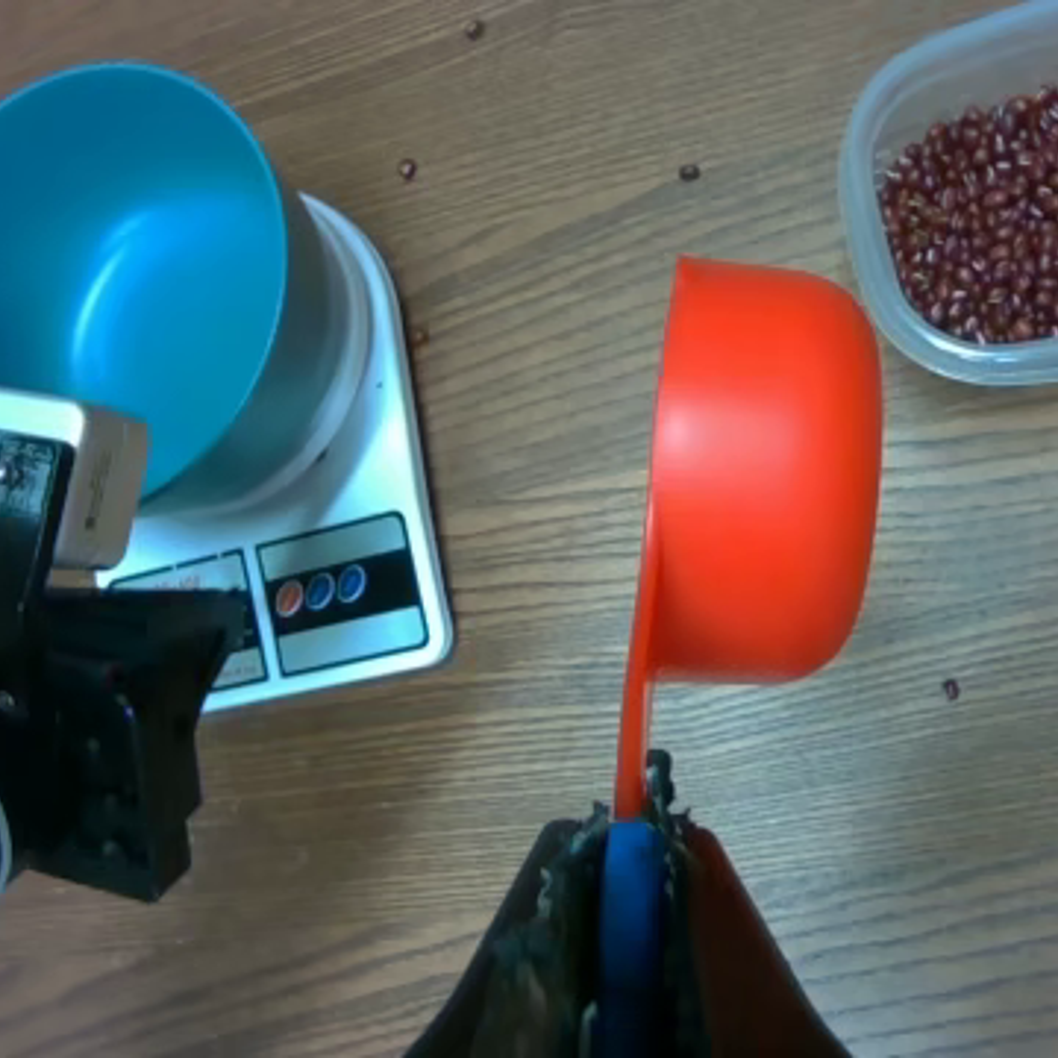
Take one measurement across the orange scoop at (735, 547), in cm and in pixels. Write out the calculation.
Physical size ≈ 2.9 cm
Edges: (644, 537), (869, 562)
Apparent size = √((869 - 644)² + (562 - 537)²) = 226 px
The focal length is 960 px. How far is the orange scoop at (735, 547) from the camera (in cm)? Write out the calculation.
Depth = focal length × physical size / apparent size = 960 × 2.9 / 226 = 12.3 cm
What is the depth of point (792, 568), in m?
0.114
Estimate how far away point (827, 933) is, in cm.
34.6
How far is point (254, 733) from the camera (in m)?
0.406
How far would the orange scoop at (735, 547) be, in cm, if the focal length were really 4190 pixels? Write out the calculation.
Depth = focal length × physical size / apparent size = 4190 × 2.9 / 226 = 53.8 cm
